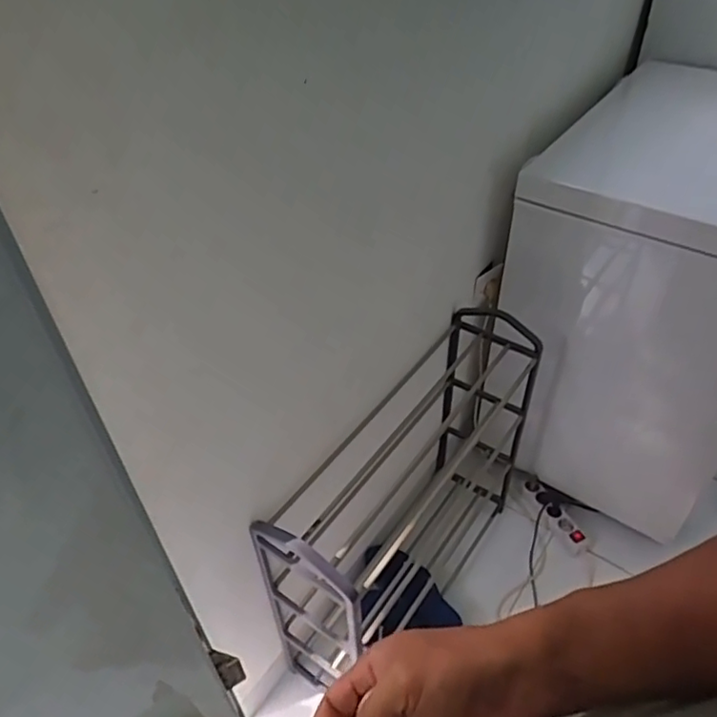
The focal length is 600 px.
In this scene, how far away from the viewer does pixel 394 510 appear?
150.5 centimetres

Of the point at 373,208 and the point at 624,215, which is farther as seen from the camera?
the point at 373,208

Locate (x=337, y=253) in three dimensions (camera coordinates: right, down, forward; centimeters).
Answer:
(-5.1, -25.2, 142.2)

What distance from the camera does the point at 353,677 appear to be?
36.2 centimetres

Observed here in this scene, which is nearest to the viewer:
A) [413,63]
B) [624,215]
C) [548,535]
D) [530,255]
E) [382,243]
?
[413,63]

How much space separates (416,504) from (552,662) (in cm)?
118.3

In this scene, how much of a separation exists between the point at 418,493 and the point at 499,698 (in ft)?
4.18

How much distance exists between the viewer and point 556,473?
1502 mm

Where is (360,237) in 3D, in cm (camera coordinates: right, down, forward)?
(0.5, -27.1, 133.8)

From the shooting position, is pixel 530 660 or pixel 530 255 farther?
pixel 530 255

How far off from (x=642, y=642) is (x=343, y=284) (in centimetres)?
124.9

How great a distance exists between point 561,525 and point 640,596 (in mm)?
1205

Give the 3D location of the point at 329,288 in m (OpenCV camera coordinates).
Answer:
(-0.075, -0.180, 1.530)

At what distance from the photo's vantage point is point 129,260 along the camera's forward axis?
100.3 centimetres

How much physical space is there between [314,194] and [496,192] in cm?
40.8

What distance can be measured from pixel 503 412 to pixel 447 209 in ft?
1.52

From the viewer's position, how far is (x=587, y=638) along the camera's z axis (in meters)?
0.34

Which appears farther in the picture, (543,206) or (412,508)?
(412,508)

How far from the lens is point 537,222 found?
1078 millimetres

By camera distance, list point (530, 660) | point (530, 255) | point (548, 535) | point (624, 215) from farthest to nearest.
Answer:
point (548, 535)
point (530, 255)
point (624, 215)
point (530, 660)

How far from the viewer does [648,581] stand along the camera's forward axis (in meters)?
0.36

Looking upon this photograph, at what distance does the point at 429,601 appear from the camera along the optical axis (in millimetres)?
1287

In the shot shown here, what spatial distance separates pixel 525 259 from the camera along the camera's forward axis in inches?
46.58
